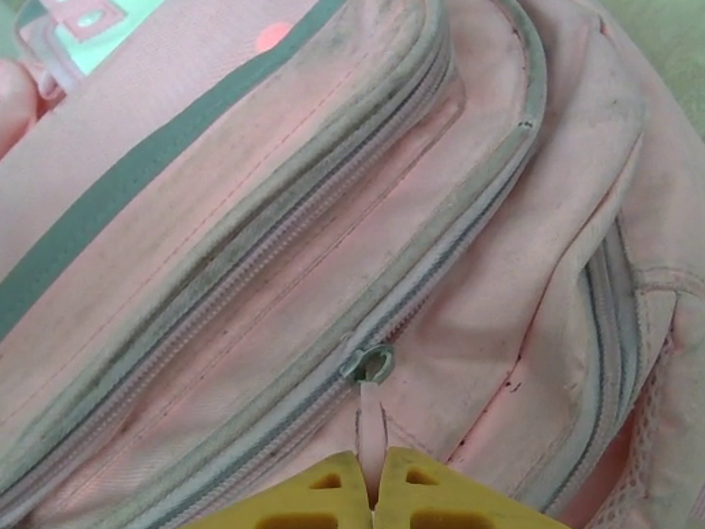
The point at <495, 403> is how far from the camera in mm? 133 millimetres
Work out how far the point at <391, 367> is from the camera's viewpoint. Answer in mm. 131 millimetres
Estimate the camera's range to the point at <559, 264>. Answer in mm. 129 millimetres
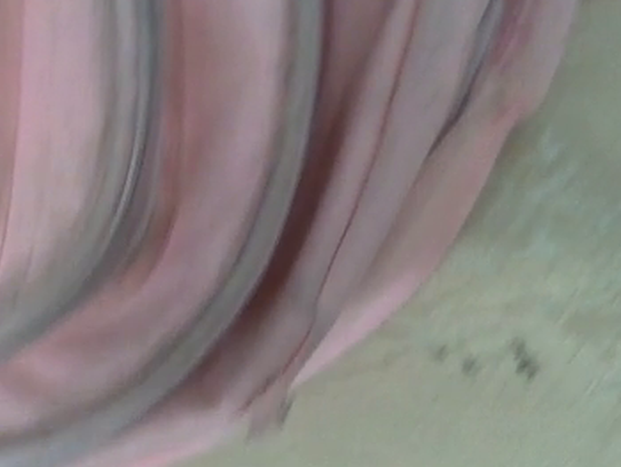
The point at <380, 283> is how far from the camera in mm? 213 millimetres
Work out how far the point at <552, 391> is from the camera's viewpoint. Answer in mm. 207 millimetres
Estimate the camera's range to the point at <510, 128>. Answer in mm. 225 millimetres
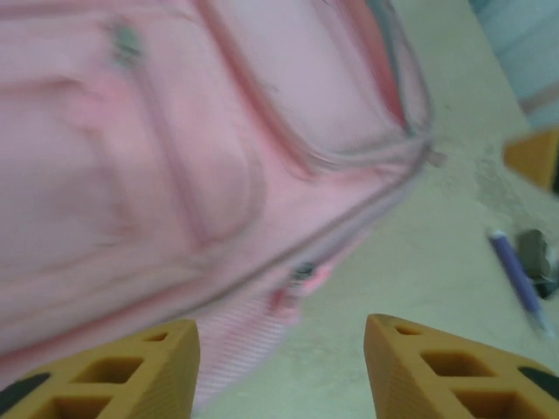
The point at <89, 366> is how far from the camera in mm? 69 millimetres
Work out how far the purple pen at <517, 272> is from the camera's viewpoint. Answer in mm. 392 millimetres
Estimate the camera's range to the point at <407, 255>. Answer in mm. 327 millimetres
